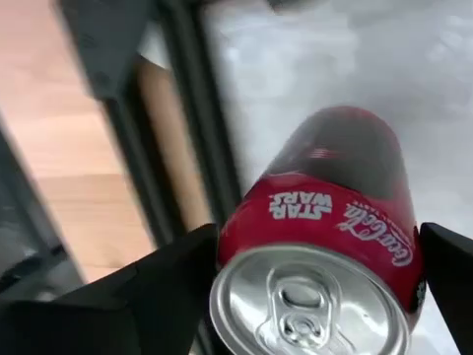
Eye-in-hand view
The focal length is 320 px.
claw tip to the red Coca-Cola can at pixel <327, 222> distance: 1.3 inches
